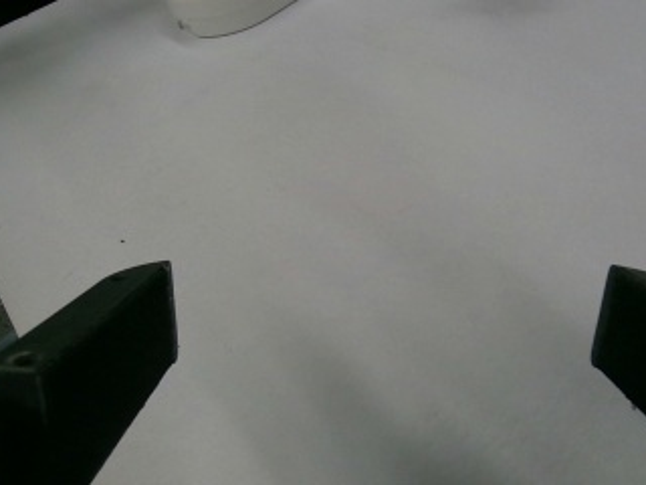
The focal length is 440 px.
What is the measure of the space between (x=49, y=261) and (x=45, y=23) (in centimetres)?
34.7

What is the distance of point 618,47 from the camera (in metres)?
0.222

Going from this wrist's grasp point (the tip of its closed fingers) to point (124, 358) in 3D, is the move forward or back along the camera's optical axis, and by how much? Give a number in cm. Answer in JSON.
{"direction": "back", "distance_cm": 3.5}

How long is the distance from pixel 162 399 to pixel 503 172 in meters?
0.171

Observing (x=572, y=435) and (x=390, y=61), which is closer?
(x=572, y=435)

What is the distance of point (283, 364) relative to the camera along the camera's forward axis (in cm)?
16.7

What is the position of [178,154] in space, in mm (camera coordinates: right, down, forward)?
(-85, -52, 261)

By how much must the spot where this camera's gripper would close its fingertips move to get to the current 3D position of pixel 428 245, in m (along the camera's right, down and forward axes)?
(0.031, -0.005, 0.069)

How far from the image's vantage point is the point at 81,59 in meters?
0.375

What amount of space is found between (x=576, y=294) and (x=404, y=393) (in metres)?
0.071

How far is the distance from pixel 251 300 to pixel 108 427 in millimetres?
115

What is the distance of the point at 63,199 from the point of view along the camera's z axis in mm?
262

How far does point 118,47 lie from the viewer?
0.372 metres

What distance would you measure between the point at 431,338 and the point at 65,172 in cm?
24.6

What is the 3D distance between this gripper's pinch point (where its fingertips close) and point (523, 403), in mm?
73

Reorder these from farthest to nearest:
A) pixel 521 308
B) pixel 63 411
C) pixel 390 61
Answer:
1. pixel 390 61
2. pixel 521 308
3. pixel 63 411

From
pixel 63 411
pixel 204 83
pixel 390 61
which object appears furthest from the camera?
pixel 204 83

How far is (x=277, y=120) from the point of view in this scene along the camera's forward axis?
0.258 metres

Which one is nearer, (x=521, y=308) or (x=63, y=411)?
(x=63, y=411)

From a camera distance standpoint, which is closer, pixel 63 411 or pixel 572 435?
pixel 63 411

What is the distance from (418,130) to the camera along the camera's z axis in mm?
223

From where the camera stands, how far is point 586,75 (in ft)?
0.709

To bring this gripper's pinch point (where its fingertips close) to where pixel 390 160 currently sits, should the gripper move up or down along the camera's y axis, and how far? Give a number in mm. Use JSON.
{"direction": "up", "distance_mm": 47}

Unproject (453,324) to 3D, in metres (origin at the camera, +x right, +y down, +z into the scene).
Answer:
(0.048, 0.030, 0.159)

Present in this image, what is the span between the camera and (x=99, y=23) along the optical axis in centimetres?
41.5

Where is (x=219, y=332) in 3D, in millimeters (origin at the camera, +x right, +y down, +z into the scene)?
(-43, 37, 182)

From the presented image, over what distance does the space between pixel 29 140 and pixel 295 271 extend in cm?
24.4
